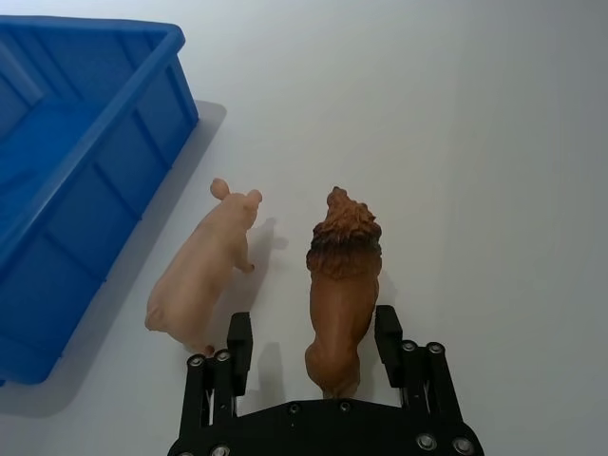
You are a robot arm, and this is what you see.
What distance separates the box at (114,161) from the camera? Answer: 9 inches
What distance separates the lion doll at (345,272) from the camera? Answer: 6 inches
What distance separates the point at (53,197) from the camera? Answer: 7 inches
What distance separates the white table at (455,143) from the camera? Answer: 10 inches
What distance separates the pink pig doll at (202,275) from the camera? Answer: 7 inches
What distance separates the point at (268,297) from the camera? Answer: 8 inches
